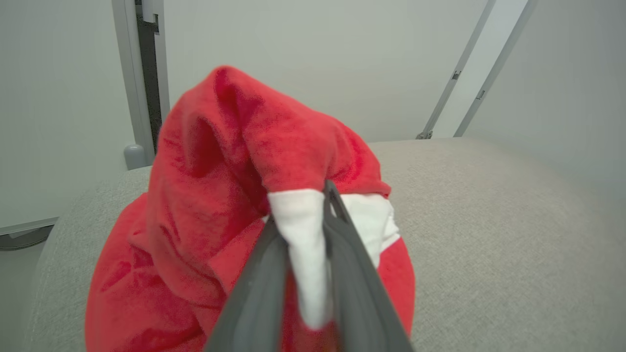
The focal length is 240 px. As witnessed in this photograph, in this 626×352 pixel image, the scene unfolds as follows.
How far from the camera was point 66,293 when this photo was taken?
174 mm

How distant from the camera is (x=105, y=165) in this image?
0.506m

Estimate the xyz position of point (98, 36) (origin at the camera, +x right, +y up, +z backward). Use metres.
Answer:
(-0.357, 0.232, -0.382)

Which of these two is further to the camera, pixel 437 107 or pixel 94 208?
pixel 437 107

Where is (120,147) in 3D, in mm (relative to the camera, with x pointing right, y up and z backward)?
(-408, 57, -503)

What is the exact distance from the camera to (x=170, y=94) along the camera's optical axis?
49.7 cm

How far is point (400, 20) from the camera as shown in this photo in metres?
0.685

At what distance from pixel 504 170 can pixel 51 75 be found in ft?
2.858

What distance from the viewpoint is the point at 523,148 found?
2.785 feet

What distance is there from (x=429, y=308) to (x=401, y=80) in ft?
2.656

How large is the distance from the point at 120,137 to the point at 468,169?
0.708 m

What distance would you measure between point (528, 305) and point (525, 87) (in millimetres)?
946

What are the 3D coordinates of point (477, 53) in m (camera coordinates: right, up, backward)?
(0.681, 0.500, -0.956)

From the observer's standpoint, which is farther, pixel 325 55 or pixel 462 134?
pixel 462 134

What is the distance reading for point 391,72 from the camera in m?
0.790

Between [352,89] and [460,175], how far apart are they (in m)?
0.439

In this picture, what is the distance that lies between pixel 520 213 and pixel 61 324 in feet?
1.775

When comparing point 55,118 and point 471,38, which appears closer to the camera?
point 55,118

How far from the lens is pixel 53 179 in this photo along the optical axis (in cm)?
46.2

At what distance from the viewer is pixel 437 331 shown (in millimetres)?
186

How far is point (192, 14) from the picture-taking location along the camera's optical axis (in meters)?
0.434

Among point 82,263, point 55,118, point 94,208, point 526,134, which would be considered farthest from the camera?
point 526,134

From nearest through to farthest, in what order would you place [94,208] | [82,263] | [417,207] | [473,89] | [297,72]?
[82,263]
[94,208]
[417,207]
[297,72]
[473,89]
